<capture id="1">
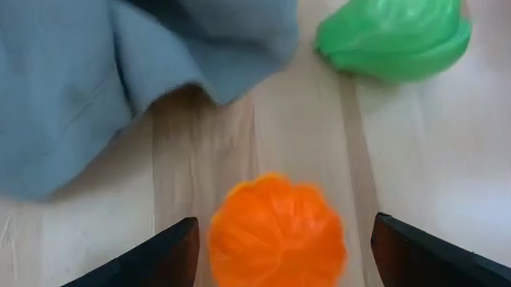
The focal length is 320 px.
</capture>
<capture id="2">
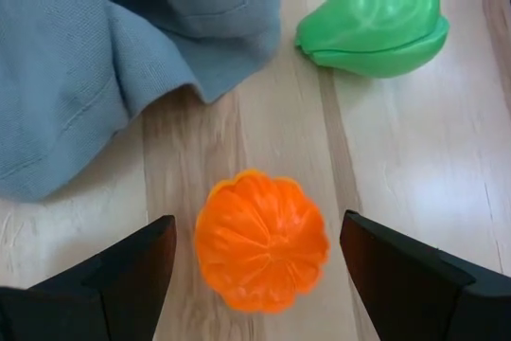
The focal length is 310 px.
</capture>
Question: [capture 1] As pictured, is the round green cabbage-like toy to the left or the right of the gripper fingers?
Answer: Right.

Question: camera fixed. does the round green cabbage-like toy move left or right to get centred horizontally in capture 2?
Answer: Left.

